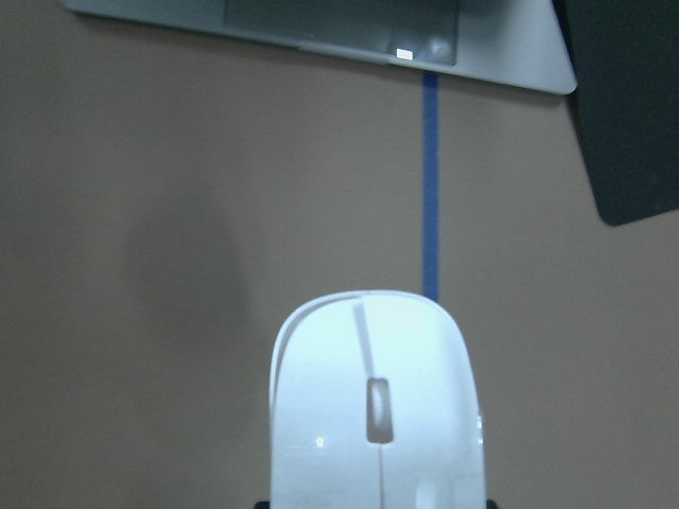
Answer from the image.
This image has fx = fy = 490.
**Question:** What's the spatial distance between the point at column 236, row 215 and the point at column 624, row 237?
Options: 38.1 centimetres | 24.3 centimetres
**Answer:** 24.3 centimetres

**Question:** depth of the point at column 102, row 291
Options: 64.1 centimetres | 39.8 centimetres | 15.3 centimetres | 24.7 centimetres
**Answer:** 24.7 centimetres

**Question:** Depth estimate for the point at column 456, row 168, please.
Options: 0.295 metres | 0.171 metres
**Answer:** 0.295 metres

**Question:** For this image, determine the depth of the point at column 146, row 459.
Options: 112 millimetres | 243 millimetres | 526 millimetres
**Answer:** 243 millimetres

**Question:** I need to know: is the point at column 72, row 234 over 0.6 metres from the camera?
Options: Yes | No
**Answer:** No

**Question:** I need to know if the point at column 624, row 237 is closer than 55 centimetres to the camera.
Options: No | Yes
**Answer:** Yes

